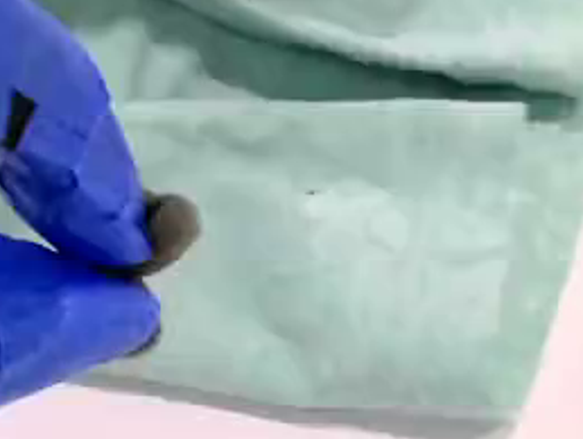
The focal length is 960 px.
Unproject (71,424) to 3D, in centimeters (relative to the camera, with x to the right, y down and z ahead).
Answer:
(-4.7, 4.8, 19.9)

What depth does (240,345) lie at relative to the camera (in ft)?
0.61

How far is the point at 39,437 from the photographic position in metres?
0.20

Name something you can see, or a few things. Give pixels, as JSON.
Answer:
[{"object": "shirt", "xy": [378, 198]}]

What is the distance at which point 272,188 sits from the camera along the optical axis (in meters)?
0.19

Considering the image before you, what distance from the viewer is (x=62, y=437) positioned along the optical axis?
0.650 feet

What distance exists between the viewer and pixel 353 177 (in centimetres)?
18.8

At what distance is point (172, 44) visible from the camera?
220mm

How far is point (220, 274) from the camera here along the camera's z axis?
18.8cm

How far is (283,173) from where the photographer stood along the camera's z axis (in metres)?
0.19

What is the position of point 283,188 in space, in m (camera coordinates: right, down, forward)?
(-0.002, -0.006, 0.188)
